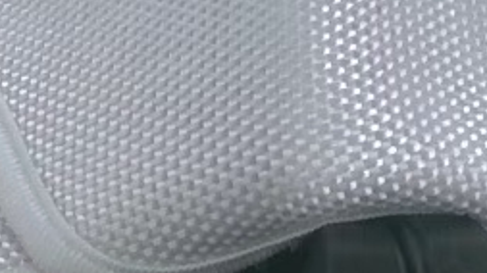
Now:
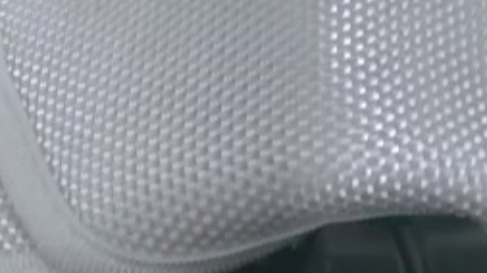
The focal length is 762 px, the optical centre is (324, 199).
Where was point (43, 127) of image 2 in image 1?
[34, 139]
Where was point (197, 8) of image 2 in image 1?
[184, 13]
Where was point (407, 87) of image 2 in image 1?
[401, 86]
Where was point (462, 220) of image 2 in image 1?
[462, 218]
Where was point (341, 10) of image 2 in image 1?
[332, 11]
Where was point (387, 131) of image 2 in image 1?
[384, 132]
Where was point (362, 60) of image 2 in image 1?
[355, 61]
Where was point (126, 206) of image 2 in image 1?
[122, 216]
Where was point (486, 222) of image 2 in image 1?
[485, 219]
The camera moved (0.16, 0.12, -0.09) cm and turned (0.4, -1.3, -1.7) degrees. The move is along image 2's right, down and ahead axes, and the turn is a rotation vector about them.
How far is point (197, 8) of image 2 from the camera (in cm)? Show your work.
Same point in image 1: (184, 13)
Lens distortion: small
Without the rotation = (184, 13) rotated by (-0.4, 1.3, 1.7) degrees = (207, 16)
Shift in x = 207 − 197 = 10 px
Pixels from centre = 207 − 324 = -117 px
Depth = (focal length × move right − pixels from centre × move ahead) / shift = (762 × 0.16 − (-117) × (-0.09)) / 10 = (121.92 − 10.53) / 10 = 111.39 / 10 = 11.1 cm
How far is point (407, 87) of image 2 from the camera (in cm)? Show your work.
Same point in image 1: (401, 86)
Lens distortion: small
Without the rotation = (401, 86) rotated by (-0.4, 1.3, 1.7) degrees = (422, 94)
Shift in x = 422 − 407 = 15 px
Pixels from centre = 422 − 324 = 98 px
Depth = (focal length × move right − pixels from centre × move ahead) / shift = (762 × 0.16 − 98 × (-0.09)) / 15 = (121.92 − (-8.82)) / 15 = 130.74 / 15 = 8.7 cm
